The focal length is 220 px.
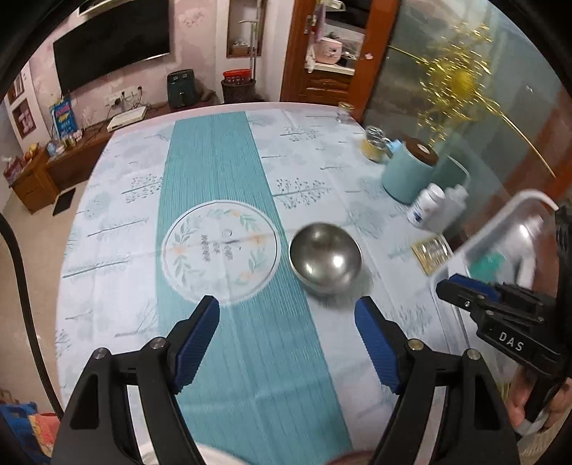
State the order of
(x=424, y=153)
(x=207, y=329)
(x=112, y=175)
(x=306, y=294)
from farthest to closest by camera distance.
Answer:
1. (x=112, y=175)
2. (x=424, y=153)
3. (x=306, y=294)
4. (x=207, y=329)

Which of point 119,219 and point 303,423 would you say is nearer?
point 303,423

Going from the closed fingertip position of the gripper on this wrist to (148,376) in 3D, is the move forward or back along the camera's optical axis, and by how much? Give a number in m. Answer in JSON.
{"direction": "back", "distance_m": 0.077}

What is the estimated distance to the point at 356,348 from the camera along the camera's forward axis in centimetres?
29.0

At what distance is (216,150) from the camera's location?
48.9 centimetres

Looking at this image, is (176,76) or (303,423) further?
(176,76)

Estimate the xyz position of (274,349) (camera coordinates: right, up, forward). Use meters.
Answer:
(-0.015, -0.147, 0.280)

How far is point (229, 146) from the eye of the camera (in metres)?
0.501

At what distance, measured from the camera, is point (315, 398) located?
24.7 cm

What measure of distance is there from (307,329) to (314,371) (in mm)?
64

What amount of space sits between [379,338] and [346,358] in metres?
0.250

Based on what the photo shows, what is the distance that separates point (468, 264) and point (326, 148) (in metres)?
0.441

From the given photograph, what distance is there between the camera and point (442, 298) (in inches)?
6.03

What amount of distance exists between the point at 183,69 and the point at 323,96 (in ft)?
3.823

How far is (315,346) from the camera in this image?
0.947 ft

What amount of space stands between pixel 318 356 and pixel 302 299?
0.090m

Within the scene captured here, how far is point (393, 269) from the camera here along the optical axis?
1.218ft

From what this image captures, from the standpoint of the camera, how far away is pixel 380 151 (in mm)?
517

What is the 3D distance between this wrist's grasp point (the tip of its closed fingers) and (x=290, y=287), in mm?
205

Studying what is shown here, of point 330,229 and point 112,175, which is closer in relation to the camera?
point 330,229

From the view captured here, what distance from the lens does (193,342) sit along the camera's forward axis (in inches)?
3.17

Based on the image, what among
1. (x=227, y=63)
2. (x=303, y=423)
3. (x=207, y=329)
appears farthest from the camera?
(x=227, y=63)

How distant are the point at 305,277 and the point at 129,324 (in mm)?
284

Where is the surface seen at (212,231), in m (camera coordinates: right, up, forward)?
(-0.126, 0.020, 0.368)

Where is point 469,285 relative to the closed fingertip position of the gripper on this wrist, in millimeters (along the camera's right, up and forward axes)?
(173, -5, 19)

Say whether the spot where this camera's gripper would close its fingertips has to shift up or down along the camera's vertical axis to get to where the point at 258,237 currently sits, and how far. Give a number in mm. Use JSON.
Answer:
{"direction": "up", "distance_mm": 44}

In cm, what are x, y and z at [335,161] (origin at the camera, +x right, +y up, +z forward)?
(12.6, 20.3, 51.6)
